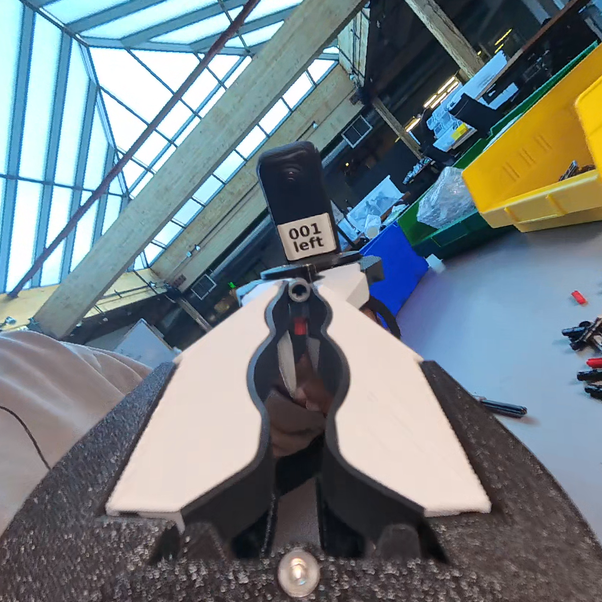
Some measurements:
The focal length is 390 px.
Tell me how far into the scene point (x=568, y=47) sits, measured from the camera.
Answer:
136.7 inches
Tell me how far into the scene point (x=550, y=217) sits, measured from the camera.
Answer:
13.9 inches
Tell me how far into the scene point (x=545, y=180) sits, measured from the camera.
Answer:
18.1 inches
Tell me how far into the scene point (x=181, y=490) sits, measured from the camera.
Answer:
2.5 inches
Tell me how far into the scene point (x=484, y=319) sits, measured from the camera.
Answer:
13.8 inches
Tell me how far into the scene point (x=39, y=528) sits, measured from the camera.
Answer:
2.3 inches
